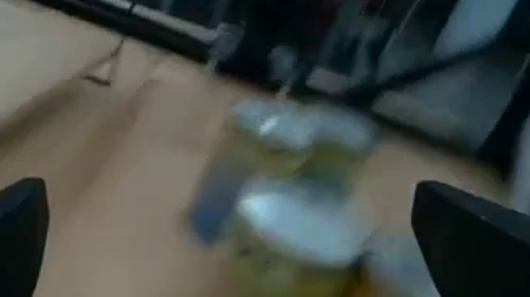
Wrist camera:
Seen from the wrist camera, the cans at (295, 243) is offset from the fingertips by 0.038 metres right.
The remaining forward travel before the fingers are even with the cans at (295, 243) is 0.116 metres.
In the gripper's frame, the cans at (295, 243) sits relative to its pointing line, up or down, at 0.085 metres down.
